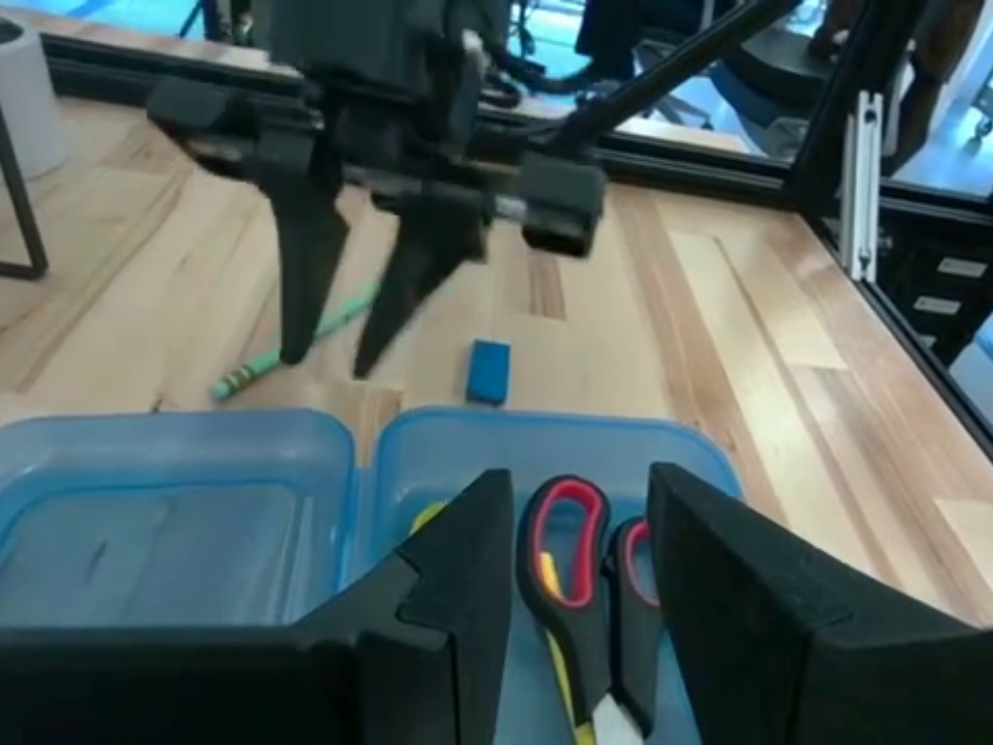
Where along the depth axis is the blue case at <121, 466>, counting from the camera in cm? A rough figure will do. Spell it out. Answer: twenty-five centimetres
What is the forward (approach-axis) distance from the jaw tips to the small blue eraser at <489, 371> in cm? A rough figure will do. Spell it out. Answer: twenty-two centimetres
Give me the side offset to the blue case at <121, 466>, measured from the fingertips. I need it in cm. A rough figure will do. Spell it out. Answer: sixteen centimetres to the left
